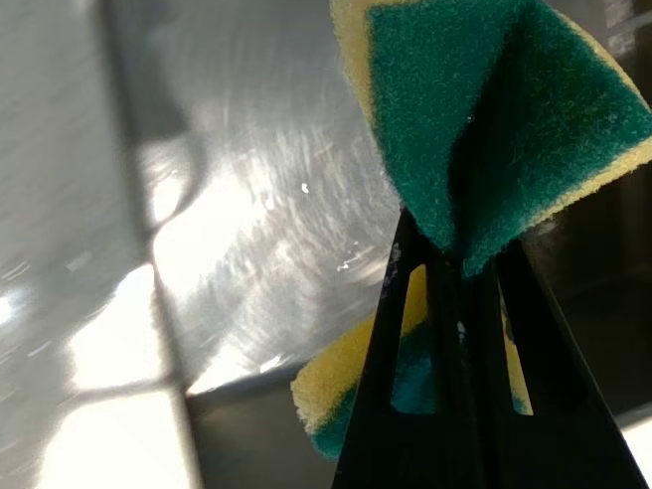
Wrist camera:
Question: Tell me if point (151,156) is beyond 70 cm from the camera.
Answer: No.

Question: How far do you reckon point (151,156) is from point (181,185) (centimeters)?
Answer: Approx. 2.9 cm.

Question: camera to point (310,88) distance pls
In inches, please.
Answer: Approx. 20.2 in.

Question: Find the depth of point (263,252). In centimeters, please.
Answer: Approx. 51.0 cm.

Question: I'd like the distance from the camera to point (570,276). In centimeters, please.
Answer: Approx. 57.7 cm.

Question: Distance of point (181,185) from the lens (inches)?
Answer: Approx. 19.3 in.

